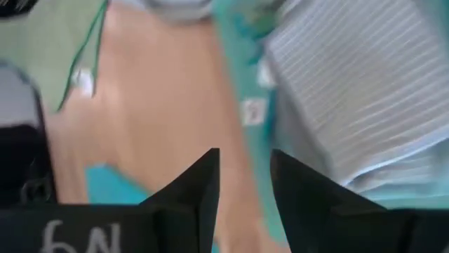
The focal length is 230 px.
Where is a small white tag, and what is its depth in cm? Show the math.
Pixel: (253, 105)
Opposite edges: (254, 98), (254, 125)
Size in pixels = 125 − 98 = 27 px
Actual size ≈ 2.7 cm
Depth = focal length × actual size / size in pixels = 230 × 2.7 / 27 = 23.0 cm
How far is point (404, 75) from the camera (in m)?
0.171
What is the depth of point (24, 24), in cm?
52.6
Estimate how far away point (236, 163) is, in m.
0.296
